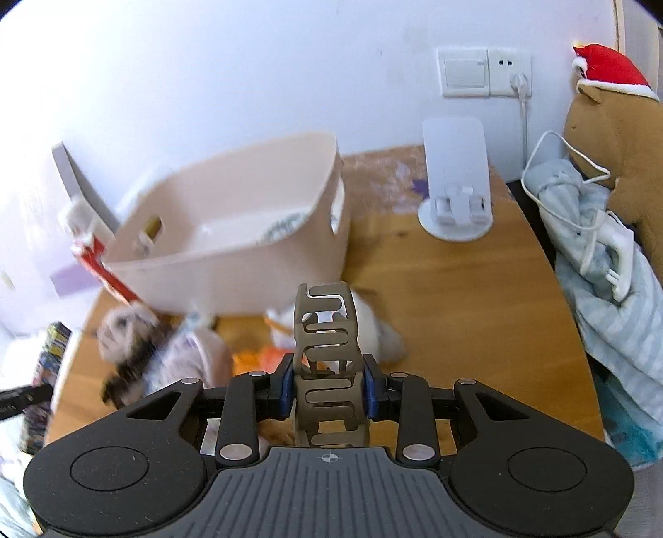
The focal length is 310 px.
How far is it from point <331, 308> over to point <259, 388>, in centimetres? approx. 4 centimetres
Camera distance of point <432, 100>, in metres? approx. 0.43 metres
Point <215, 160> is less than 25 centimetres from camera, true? no
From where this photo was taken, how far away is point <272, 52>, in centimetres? approx. 36 centimetres
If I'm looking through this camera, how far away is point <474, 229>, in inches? approx. 13 inches
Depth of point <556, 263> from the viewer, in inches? approx. 12 inches
